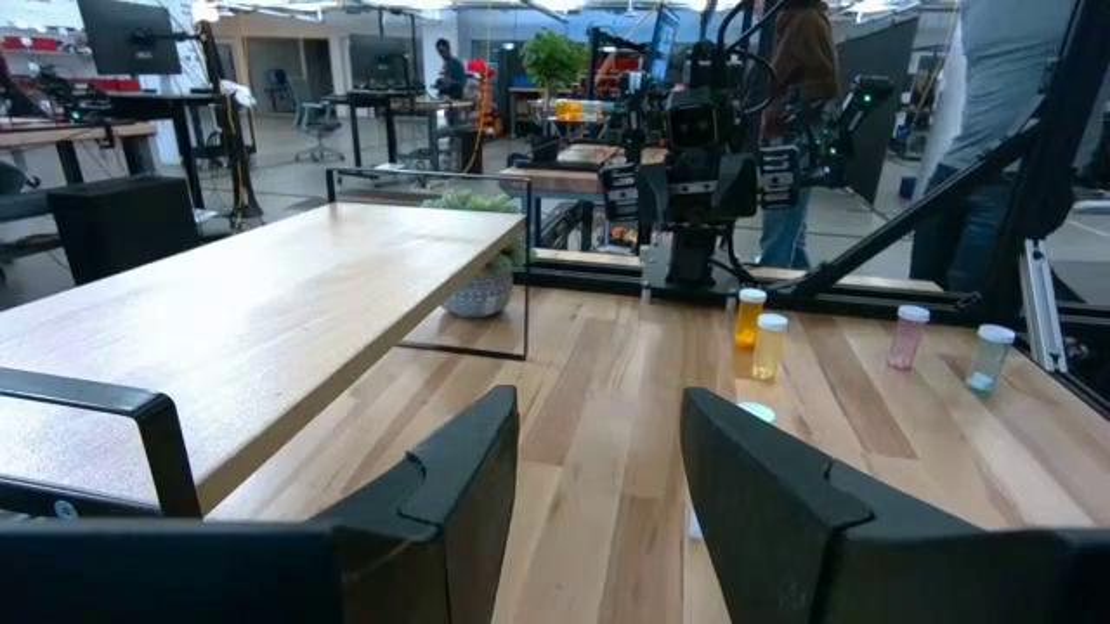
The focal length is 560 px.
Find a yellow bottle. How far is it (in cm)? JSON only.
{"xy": [753, 295], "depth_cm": 59.0}
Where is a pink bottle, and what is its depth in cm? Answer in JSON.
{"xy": [911, 314], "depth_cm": 56.0}
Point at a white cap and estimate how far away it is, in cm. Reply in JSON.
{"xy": [996, 335], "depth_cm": 51.2}
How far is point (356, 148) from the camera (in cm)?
401.5
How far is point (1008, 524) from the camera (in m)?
0.365
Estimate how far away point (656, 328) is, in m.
0.655
